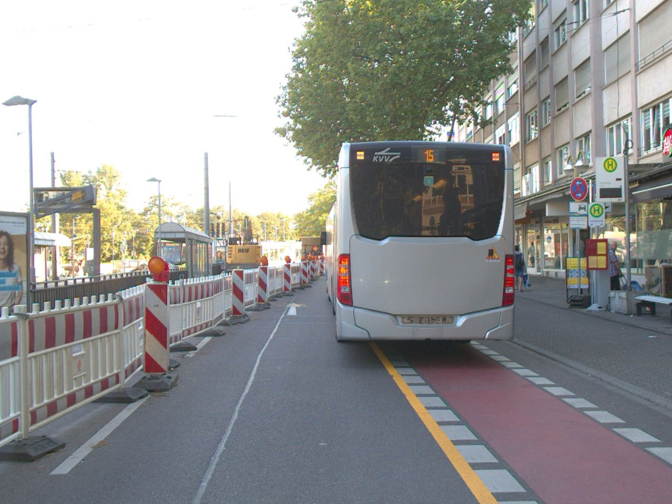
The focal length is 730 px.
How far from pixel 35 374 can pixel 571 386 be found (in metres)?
5.89

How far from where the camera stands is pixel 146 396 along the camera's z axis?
8.24m

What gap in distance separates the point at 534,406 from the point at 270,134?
92.6ft

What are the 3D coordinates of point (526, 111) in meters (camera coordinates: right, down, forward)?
(10.53, -7.39, 40.11)

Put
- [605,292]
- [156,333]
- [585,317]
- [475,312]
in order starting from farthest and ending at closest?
[605,292] > [585,317] > [475,312] > [156,333]

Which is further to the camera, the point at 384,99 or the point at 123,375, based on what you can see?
the point at 384,99

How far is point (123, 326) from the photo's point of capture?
8.04 m

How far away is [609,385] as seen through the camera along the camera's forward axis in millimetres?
8753

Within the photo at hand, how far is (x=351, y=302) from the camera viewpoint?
9.86m

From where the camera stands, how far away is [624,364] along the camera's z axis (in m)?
10.1

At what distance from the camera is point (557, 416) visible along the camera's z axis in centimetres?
699

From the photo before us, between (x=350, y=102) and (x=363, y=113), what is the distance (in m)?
2.45

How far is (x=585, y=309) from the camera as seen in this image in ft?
60.4

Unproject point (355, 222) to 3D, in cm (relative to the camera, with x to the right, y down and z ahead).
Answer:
(27, -38, 985)

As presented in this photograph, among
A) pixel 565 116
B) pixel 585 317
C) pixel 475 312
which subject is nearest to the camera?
pixel 475 312

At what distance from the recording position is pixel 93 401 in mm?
7240

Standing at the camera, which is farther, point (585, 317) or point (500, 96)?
point (500, 96)

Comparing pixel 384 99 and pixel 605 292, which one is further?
pixel 384 99

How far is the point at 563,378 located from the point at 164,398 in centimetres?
494

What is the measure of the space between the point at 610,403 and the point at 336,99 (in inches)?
1125

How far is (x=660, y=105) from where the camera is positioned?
23418 mm

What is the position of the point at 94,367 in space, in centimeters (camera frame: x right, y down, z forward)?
(-234, 107, 725)

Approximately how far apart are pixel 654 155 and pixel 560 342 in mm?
13571
